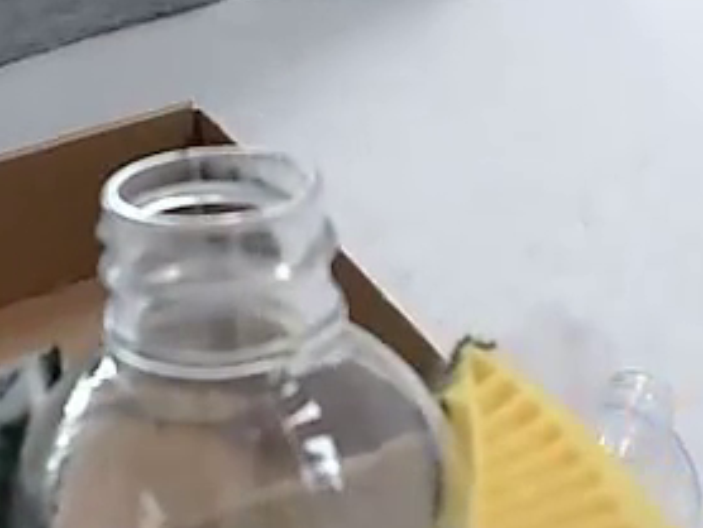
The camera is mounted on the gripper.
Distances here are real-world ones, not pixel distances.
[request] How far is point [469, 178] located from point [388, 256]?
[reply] 0.046 m
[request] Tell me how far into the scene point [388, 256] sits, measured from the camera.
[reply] 0.328 m
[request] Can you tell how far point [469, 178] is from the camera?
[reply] 0.358 m
